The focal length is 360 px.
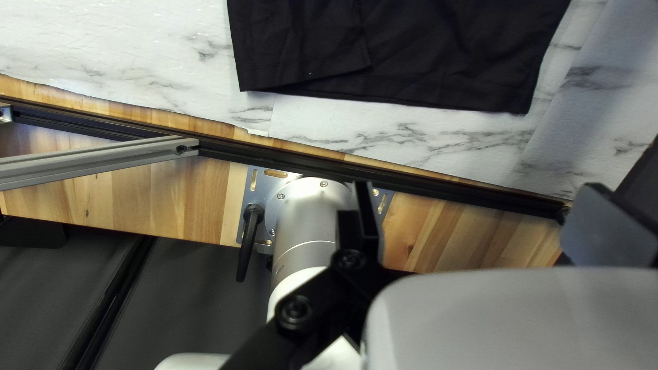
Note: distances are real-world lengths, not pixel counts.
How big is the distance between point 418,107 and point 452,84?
0.04 metres

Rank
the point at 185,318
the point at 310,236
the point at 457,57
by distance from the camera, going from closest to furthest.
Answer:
the point at 310,236
the point at 457,57
the point at 185,318

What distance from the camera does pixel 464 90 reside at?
15.71 inches

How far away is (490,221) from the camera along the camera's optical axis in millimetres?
505

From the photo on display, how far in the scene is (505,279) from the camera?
7.7 centimetres

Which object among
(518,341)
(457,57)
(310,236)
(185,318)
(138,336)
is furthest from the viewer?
(185,318)

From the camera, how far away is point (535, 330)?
2.60 inches

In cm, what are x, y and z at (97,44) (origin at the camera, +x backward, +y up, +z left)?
(-35.8, 14.1, 22.0)

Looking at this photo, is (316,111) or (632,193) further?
(632,193)

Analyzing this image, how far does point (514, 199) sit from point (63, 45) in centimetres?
54.0

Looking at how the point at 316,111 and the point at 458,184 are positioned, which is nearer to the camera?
the point at 316,111

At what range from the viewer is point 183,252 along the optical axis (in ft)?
3.09

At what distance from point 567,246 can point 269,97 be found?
0.32 meters

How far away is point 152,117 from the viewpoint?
0.40 meters

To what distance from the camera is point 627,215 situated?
0.12 metres

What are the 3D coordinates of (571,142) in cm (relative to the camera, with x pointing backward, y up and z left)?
(-44.1, 5.5, -30.9)

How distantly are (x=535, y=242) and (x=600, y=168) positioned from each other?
131 millimetres

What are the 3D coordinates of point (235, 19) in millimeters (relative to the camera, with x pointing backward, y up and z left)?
(-348, 162, 80)

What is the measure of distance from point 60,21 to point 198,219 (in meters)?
0.26

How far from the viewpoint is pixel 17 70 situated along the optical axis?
0.37 m

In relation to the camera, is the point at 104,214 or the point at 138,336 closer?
the point at 104,214

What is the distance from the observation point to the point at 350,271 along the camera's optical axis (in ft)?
0.33

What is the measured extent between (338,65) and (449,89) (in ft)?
0.42
